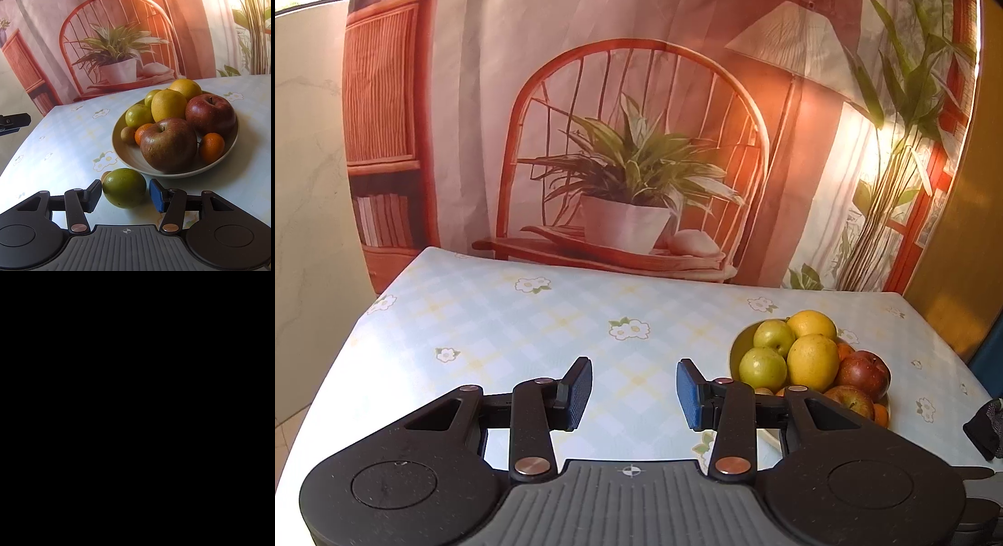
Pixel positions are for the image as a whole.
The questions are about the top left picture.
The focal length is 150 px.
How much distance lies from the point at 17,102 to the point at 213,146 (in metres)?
1.032

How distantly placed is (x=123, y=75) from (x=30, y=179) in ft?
1.394

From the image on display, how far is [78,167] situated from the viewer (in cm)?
25.0

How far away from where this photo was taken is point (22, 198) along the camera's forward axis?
0.763 feet

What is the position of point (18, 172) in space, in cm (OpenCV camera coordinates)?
(-29.2, 8.9, 30.4)

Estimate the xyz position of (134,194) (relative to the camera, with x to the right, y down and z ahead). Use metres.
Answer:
(-0.001, 0.050, 0.127)

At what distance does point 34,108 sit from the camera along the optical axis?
84.3cm

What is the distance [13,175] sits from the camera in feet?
0.993

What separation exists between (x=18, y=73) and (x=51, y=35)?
28.4 centimetres

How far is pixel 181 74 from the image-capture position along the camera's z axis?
47.2 centimetres

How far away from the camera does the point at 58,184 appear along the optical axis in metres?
0.235

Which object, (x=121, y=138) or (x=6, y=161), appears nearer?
(x=121, y=138)

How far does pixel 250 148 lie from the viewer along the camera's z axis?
17.1 centimetres

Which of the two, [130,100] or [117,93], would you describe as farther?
[117,93]

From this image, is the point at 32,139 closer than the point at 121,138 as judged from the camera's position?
No

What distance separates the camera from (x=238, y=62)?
1.277ft

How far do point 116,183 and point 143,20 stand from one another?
452mm

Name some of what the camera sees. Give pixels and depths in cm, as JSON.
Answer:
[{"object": "small brownish fruit", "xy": [107, 177], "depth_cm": 13.2}, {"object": "shallow cream ceramic bowl", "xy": [130, 155], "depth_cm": 22.3}]
